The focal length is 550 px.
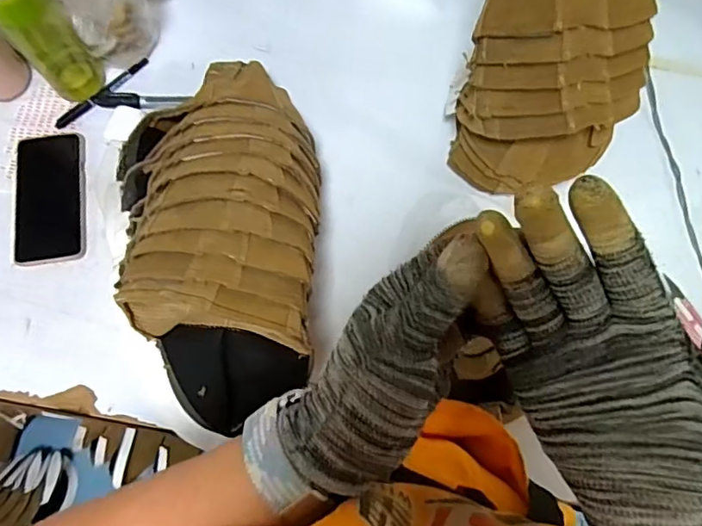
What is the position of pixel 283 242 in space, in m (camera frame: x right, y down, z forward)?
(-0.062, -0.021, 0.517)

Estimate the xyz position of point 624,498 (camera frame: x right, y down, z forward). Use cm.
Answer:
(11.8, 10.1, 23.8)

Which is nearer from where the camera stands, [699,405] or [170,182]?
[699,405]

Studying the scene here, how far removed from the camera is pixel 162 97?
2.381ft

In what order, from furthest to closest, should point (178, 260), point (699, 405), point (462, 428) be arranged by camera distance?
point (178, 260)
point (462, 428)
point (699, 405)

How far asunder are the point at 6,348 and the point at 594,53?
2.257ft

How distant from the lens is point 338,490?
0.276 m

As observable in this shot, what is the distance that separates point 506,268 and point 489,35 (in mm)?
354

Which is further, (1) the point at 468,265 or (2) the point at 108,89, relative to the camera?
(2) the point at 108,89

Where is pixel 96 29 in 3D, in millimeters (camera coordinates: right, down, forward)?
(-280, -260, 603)

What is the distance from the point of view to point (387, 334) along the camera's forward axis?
0.833 feet

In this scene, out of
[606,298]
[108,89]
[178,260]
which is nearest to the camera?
[606,298]

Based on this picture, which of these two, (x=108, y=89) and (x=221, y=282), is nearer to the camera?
(x=221, y=282)

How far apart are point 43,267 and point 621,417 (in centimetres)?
64.4

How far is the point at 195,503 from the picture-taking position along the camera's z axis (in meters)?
0.293

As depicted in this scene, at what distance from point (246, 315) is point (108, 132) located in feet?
1.206

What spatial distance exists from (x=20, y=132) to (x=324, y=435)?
648 millimetres

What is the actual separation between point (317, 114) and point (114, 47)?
11.15 inches

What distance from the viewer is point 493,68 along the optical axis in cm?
52.1

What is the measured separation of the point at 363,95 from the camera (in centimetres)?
71.9

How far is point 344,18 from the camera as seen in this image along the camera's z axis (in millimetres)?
763

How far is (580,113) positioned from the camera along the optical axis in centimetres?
51.0

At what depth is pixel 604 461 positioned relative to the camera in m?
0.242
